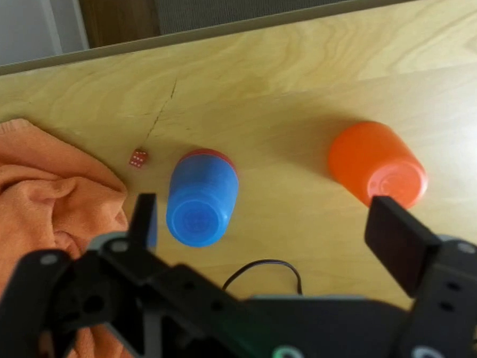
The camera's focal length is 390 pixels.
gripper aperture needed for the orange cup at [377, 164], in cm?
Approx. 7 cm

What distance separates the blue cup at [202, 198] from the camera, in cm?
Approx. 35 cm

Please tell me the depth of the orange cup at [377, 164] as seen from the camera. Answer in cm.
Approx. 33 cm

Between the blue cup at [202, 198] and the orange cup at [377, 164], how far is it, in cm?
Approx. 15 cm

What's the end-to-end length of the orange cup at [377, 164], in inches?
Approx. 4 in

